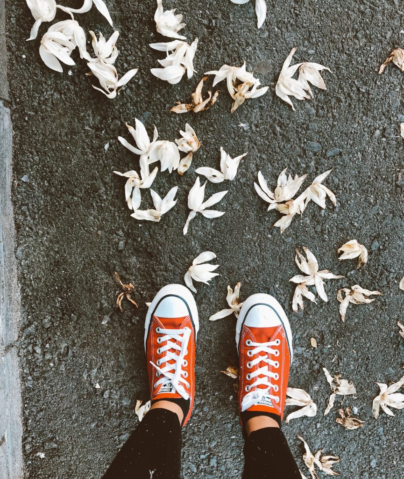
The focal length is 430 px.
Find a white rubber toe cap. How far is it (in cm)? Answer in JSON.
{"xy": [262, 317], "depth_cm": 76.6}
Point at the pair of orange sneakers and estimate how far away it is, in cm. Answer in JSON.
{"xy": [250, 344], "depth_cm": 78.0}
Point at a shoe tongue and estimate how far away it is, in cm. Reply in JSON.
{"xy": [263, 338], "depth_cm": 78.0}
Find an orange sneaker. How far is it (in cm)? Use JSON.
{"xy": [172, 344], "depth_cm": 77.8}
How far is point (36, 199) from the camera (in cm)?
75.7
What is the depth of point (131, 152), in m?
0.747
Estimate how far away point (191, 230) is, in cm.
76.4
